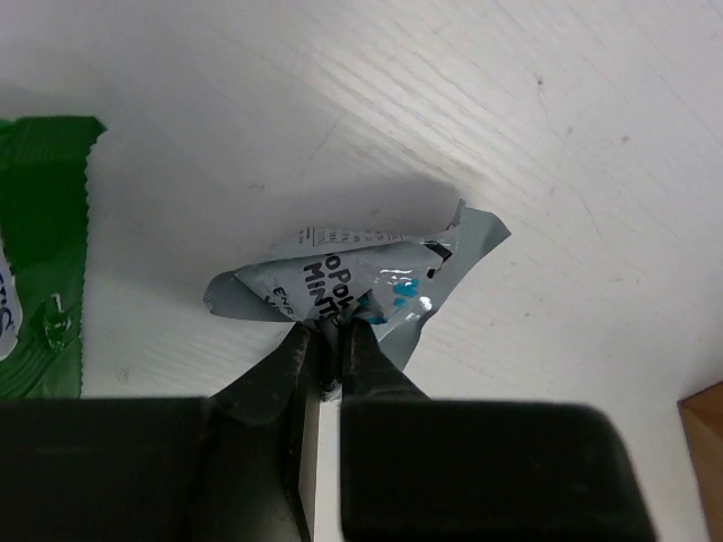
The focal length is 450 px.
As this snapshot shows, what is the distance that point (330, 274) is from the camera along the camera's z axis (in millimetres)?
128

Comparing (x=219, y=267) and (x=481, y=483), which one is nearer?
(x=481, y=483)

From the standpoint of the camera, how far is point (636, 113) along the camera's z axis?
0.441ft

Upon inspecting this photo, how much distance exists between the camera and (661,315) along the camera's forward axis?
0.585 feet

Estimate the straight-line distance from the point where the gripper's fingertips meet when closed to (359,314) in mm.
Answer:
18

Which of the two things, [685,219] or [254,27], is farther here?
[685,219]

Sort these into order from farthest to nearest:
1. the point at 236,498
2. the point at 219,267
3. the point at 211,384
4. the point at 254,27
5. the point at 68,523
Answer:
the point at 211,384, the point at 219,267, the point at 254,27, the point at 236,498, the point at 68,523

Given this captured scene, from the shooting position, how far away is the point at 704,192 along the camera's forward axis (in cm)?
15.2

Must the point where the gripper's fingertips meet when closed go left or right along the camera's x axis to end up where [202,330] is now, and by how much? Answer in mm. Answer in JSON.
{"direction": "left", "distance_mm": 45}

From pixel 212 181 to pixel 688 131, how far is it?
0.488ft

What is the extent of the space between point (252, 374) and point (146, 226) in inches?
2.52

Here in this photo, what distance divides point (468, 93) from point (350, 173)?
40 mm

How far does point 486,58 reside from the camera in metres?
0.120

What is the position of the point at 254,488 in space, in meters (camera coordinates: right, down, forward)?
(-0.013, 0.028, 0.058)

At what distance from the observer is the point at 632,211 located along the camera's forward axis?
0.498ft

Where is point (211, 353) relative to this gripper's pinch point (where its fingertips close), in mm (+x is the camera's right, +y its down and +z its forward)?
(-44, 11, 5)

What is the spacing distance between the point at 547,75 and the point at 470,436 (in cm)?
12.5

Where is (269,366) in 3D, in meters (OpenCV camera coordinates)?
(-0.018, 0.020, 0.097)

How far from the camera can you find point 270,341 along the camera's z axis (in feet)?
0.510

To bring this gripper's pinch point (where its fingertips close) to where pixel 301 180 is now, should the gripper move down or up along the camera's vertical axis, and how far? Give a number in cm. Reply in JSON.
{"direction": "up", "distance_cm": 4.4}

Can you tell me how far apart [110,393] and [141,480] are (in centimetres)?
14.3

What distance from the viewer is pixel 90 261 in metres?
0.131

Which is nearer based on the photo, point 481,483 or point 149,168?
point 481,483

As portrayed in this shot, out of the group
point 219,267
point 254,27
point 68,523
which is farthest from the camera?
point 219,267

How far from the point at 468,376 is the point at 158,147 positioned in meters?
0.138

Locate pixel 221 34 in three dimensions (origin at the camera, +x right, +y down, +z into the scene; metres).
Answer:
(-0.032, -0.059, 0.108)

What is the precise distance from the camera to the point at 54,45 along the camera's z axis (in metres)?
0.104
